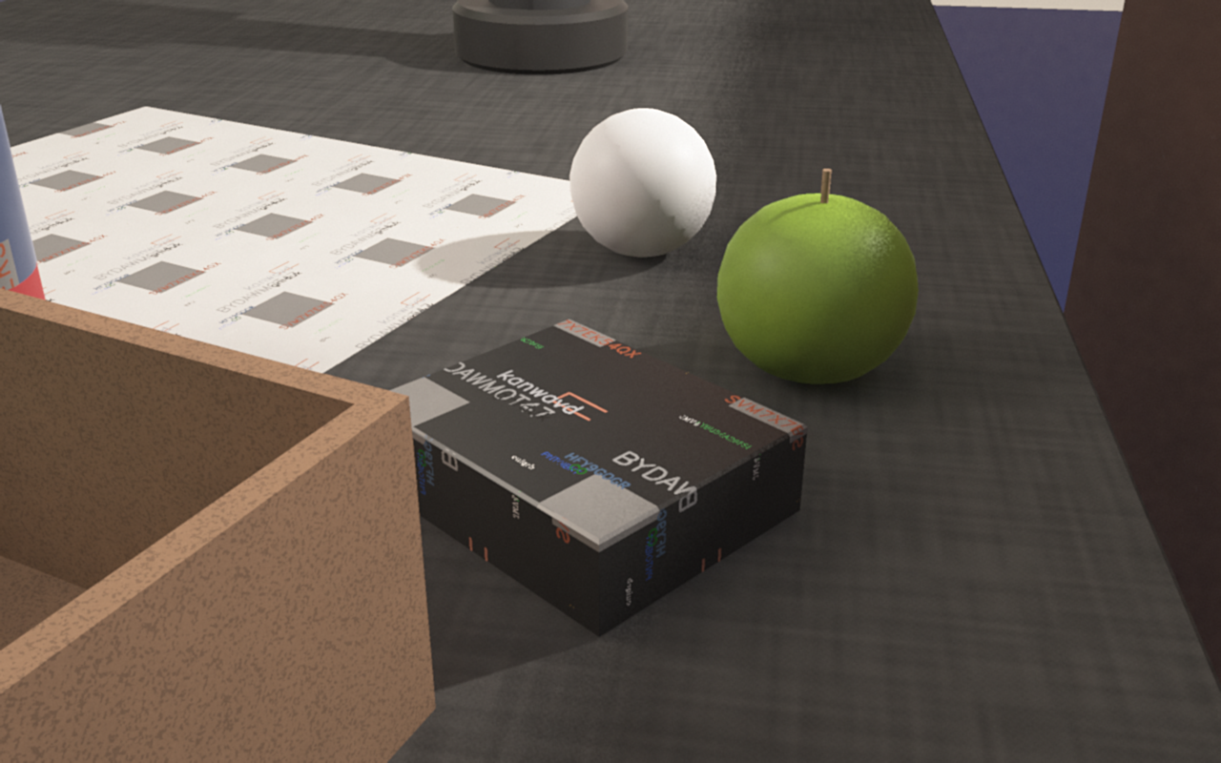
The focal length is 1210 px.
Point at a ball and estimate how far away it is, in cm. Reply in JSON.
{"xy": [642, 182], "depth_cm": 44.3}
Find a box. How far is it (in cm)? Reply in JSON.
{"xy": [597, 468], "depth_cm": 28.9}
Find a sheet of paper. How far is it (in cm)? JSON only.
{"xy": [266, 230], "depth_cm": 50.4}
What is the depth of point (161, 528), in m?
0.262
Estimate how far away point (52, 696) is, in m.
0.159
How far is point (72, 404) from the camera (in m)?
0.257
